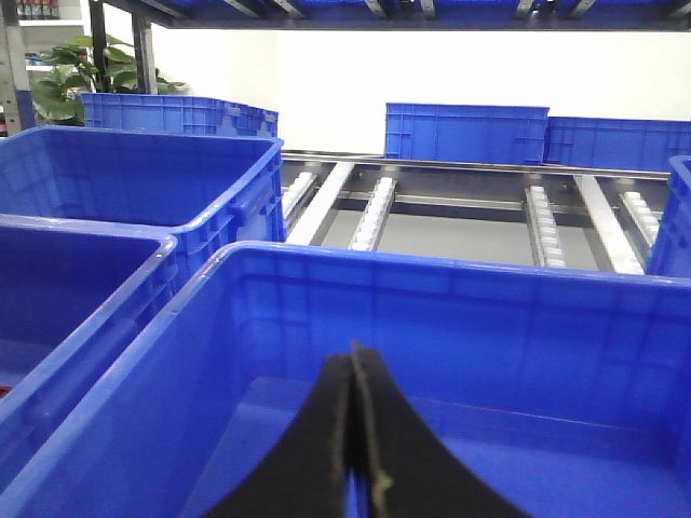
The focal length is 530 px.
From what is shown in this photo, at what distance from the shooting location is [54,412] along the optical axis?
0.35m

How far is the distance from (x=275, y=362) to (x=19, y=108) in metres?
1.33

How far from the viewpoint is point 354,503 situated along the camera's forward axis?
98 millimetres

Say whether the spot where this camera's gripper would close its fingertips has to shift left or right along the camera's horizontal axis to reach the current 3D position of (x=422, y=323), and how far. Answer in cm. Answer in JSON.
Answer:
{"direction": "right", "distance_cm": 7.1}

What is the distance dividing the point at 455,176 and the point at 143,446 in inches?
34.68

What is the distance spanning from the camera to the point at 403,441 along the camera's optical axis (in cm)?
7.8

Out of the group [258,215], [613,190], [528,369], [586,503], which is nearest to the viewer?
[586,503]

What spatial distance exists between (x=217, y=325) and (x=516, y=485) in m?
0.29

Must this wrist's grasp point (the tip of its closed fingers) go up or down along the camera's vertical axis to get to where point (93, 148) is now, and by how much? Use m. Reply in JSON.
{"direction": "up", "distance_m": 0.190}

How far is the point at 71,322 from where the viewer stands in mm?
594

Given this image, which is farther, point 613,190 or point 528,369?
point 613,190

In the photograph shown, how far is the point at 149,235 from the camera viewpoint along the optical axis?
0.52 meters

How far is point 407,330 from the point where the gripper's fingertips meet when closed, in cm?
39.0

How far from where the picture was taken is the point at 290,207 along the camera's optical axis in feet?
3.30

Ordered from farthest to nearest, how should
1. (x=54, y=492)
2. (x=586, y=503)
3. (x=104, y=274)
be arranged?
(x=104, y=274)
(x=586, y=503)
(x=54, y=492)

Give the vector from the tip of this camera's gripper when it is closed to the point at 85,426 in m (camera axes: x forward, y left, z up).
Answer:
(0.189, 0.149, -0.071)

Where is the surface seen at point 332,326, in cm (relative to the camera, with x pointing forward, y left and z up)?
(51.5, 1.0, -7.7)

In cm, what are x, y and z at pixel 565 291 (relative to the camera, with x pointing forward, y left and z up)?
(44.7, -18.6, -3.8)

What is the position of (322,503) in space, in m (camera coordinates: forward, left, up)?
(0.064, 0.002, -0.031)

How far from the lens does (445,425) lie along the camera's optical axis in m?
0.51

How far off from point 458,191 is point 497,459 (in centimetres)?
72.0

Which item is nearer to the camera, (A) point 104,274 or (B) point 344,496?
(B) point 344,496

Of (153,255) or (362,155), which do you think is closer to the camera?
(153,255)

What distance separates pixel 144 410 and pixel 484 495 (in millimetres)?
345

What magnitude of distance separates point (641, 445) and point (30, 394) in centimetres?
49.3

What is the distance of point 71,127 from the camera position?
864mm

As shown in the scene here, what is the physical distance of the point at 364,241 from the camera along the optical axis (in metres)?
0.85
